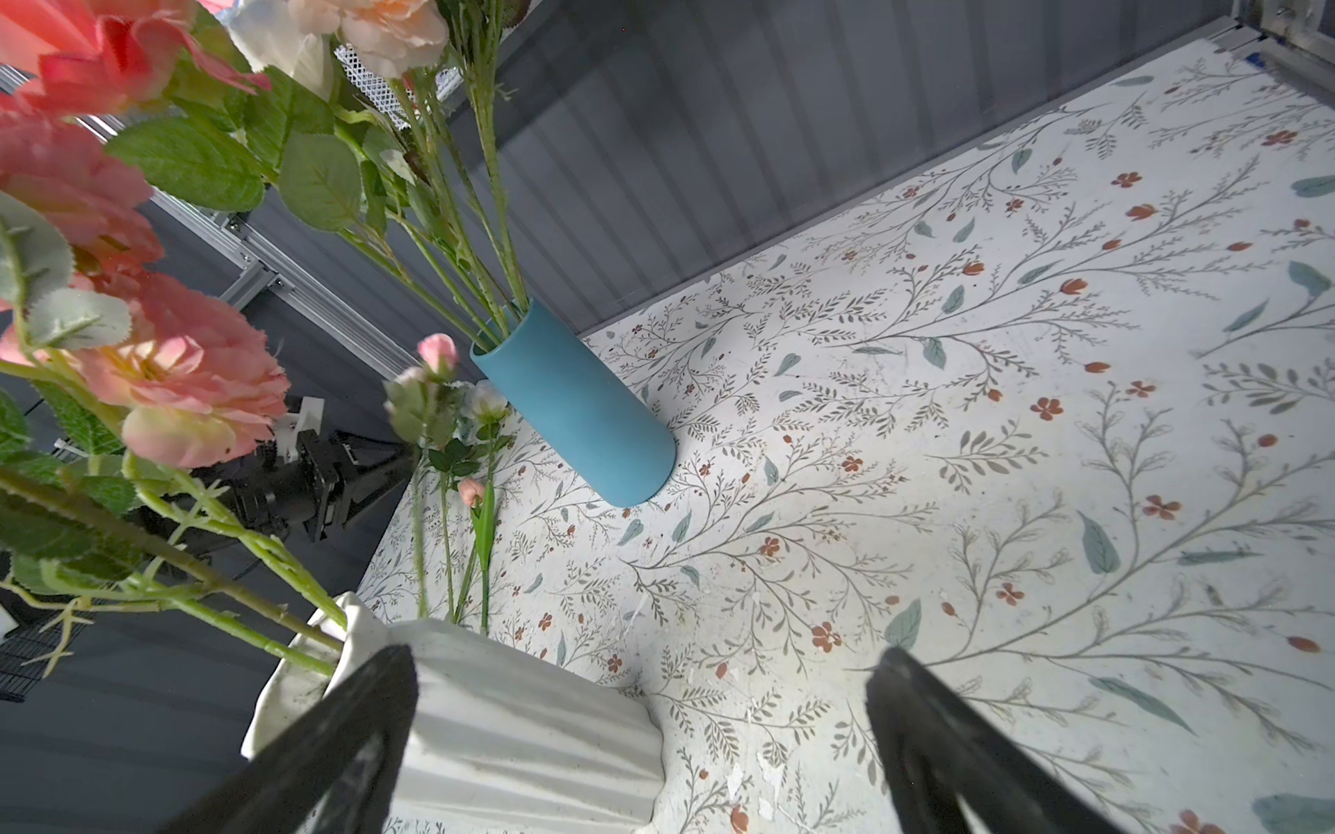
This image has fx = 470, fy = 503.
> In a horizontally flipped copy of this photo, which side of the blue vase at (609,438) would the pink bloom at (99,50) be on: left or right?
right
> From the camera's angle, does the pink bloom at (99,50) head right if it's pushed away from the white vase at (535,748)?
no
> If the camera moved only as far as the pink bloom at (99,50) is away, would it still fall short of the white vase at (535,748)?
yes
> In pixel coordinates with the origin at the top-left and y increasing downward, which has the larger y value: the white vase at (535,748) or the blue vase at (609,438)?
the white vase
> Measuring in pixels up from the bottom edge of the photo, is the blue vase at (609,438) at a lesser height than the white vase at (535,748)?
no
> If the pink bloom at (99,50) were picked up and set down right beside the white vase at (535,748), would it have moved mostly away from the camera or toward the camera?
away from the camera
